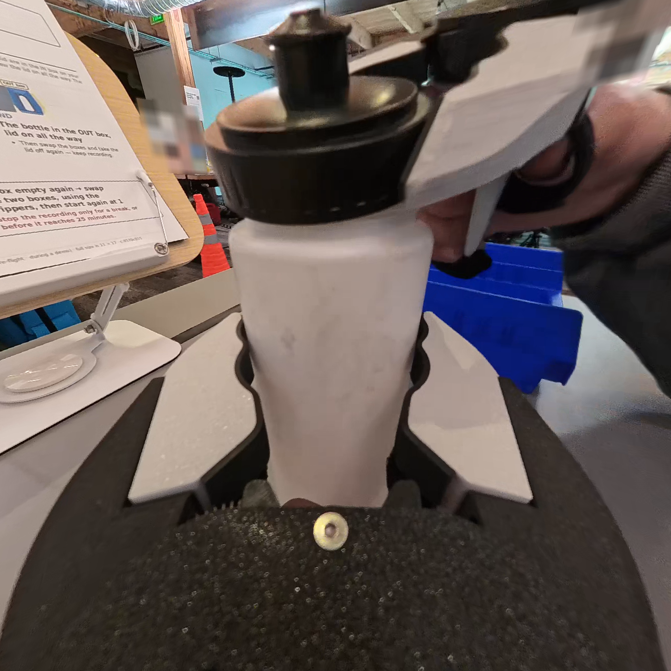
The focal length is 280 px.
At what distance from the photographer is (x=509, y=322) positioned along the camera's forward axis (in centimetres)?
25.9

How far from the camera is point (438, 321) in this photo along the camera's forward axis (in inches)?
4.56

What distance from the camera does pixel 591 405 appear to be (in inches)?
10.91

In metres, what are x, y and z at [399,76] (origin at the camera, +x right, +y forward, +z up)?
(0.026, 0.115, 0.105)

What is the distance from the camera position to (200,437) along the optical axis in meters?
0.069

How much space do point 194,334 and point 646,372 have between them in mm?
555

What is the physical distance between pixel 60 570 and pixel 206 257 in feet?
6.607

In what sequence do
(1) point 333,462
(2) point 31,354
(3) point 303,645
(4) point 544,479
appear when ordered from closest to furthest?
(3) point 303,645
(4) point 544,479
(1) point 333,462
(2) point 31,354

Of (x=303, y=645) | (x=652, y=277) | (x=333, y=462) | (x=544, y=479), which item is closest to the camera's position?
(x=303, y=645)

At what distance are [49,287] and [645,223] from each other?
0.376 metres

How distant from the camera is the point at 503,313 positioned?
25.7cm

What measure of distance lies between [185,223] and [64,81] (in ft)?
0.470

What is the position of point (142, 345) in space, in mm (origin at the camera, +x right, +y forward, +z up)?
(-245, 357, -13)

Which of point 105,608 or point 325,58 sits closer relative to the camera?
point 105,608

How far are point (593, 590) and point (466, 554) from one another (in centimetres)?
2.1

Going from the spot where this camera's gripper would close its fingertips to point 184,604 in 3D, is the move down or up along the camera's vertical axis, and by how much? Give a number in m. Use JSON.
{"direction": "down", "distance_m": 0.049}

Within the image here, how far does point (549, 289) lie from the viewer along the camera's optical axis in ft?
1.307

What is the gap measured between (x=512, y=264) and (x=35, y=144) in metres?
0.538

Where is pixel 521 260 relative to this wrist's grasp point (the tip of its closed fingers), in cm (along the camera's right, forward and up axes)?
(26.9, 26.2, 9.8)

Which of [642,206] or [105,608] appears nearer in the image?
[105,608]

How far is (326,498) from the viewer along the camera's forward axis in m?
0.126

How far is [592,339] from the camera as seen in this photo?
0.381m

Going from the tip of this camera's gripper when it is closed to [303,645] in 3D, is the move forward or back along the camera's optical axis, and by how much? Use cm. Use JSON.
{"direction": "back", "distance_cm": 10.5}

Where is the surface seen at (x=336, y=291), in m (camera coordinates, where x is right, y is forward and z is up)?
(0.000, 0.079, 0.012)

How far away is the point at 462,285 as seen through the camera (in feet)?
1.500

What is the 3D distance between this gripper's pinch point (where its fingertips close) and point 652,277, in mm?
187

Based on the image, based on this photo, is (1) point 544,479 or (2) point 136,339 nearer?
(1) point 544,479
